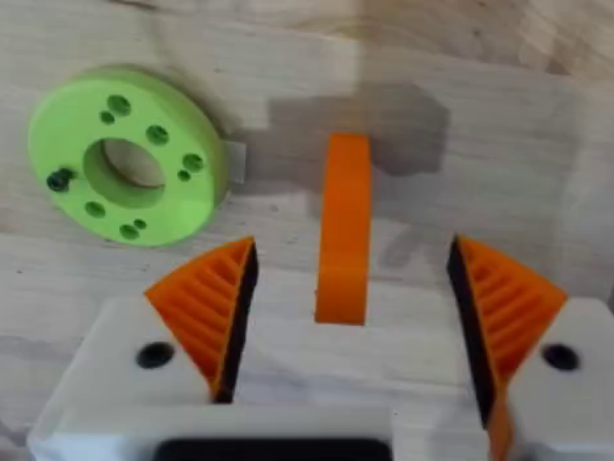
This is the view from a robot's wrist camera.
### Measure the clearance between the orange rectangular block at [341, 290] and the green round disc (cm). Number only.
4.9

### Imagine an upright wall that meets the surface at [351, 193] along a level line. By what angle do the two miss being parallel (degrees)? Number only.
15

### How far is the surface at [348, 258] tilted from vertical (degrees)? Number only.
42

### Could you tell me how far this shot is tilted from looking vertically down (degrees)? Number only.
37

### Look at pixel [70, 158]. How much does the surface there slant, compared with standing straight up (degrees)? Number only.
86

